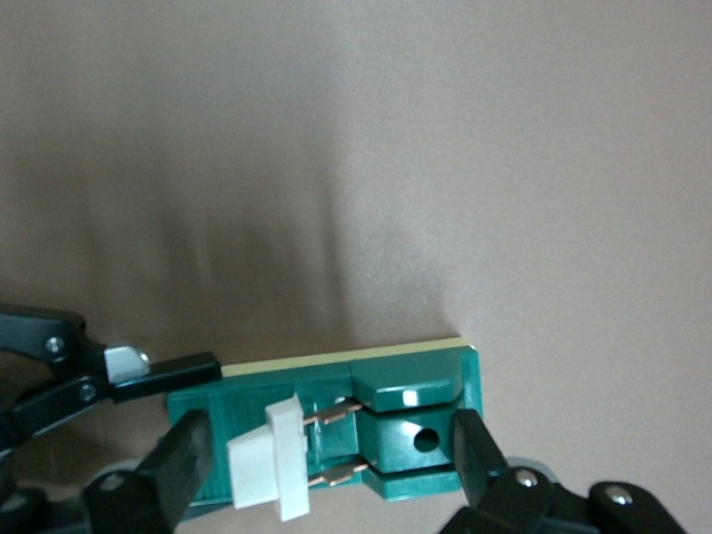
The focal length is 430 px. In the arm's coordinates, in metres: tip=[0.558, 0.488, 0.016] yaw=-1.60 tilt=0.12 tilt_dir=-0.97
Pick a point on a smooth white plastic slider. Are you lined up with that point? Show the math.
Smooth white plastic slider: pixel (265, 456)
Spot straight below the gripper: (330, 425)
Offset right in the image ≈ -0.022 m
Offset up in the image ≈ -0.001 m
Image right, in the arm's axes = (cos(yaw), sin(yaw)) = (cos(-1.60), sin(-1.60)) = (-0.029, -1.000)
Image up, in the arm's axes = (-sin(yaw), cos(yaw)) = (1.000, -0.029)
Move = offset right × image right + offset up × image up = -0.022 × (-0.029, -1.000) + (-0.001) × (1.000, -0.029) = (0.000, 0.022) m
New position = tip + move = (0.558, 0.488) + (0.000, 0.022) = (0.558, 0.510) m
Length of the move = √(0.000² + 0.022²) = 0.022 m
Lined up (within 0.02 m)? 0.022 ≥ 0.02, so no
